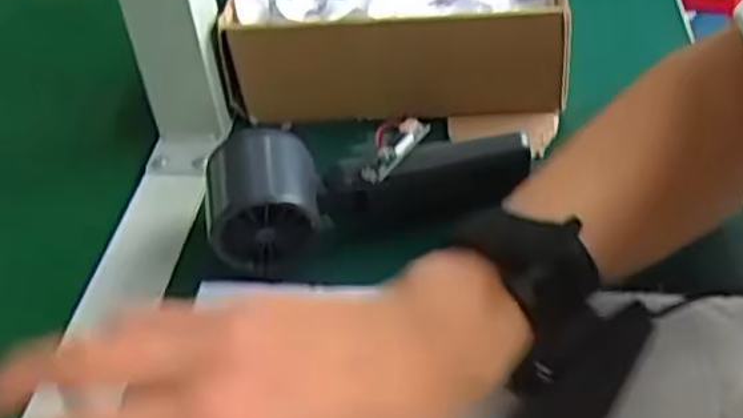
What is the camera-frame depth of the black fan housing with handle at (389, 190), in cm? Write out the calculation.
Edge pixels: (206, 175), (527, 175)
Physical size across the view ≈ 16.5 cm
Apparent size = 527 - 206 = 321 px
Focal length ≈ 830 px
Depth = focal length × physical size / apparent size = 830 × 16.5 / 321 = 42.7 cm
